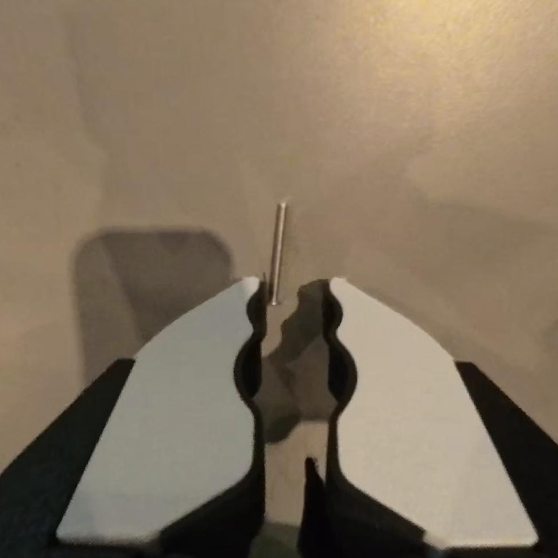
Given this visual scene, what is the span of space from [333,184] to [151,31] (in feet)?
0.21

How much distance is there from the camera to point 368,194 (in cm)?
13.9

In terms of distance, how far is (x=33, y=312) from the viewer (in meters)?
0.15

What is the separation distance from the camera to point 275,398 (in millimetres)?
159

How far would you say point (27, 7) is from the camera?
0.13m

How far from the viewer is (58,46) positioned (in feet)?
0.43

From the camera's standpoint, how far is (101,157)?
5.48 inches

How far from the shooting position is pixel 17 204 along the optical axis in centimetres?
14.4

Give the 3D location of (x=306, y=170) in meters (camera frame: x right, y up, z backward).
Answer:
(0.008, 0.031, -0.138)

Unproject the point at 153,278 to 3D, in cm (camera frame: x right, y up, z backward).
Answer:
(-4.0, -0.1, -14.9)

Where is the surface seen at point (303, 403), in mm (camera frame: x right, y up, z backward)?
(9, -44, -159)

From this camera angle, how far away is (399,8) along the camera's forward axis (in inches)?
4.95

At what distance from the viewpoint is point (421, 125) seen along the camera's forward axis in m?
0.13
